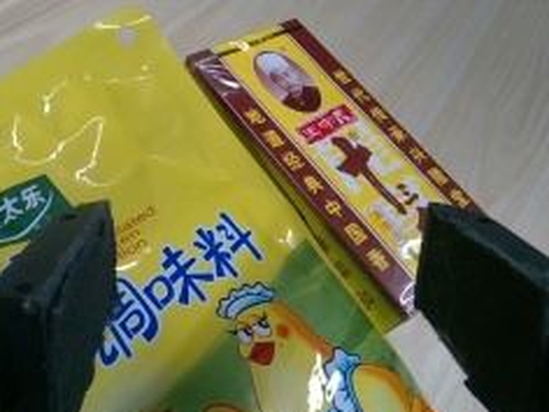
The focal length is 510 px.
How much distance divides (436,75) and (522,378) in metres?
0.22

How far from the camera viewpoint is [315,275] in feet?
0.53

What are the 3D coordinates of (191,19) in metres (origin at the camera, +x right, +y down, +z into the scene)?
(-0.038, -0.086, 0.230)

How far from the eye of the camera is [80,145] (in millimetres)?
161

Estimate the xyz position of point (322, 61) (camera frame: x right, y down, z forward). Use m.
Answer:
(0.019, -0.059, 0.208)

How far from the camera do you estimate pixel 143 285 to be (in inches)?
5.38

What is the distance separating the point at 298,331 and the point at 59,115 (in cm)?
10.4

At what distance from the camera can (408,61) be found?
0.875 feet

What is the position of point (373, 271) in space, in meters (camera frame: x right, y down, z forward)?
(0.031, 0.021, 0.164)

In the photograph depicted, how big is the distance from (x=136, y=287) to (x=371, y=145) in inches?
4.04

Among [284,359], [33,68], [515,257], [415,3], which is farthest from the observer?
[415,3]

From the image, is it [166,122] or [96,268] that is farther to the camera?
[166,122]

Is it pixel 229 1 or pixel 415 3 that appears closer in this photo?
pixel 229 1

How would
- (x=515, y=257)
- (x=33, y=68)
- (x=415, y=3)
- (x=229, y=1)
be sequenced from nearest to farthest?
(x=515, y=257) < (x=33, y=68) < (x=229, y=1) < (x=415, y=3)

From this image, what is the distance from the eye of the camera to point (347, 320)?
0.514ft

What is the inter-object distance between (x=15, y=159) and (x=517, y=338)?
143mm

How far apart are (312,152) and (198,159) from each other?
4.0 centimetres

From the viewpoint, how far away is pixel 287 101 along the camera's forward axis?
0.623ft

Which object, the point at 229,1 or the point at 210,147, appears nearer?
the point at 210,147

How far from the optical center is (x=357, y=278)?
0.17 m

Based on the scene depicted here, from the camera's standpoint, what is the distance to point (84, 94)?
0.547 ft

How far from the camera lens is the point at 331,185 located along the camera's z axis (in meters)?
0.18

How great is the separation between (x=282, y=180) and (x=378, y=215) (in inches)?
1.35
